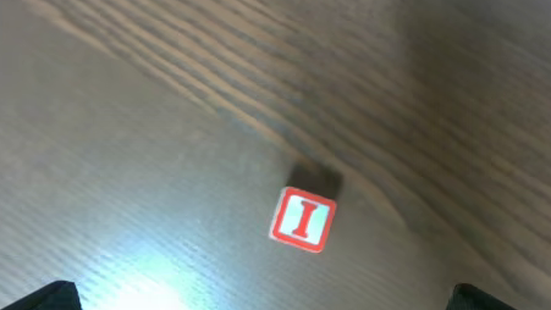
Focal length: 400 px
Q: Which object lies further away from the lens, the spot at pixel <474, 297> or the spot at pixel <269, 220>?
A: The spot at pixel <269, 220>.
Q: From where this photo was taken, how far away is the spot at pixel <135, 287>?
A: 242 mm.
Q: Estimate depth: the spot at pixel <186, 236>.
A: 246 mm.
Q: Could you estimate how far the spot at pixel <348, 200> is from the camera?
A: 251 mm.
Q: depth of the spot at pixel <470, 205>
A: 254 mm.
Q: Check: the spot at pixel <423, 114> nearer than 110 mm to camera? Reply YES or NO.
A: NO.
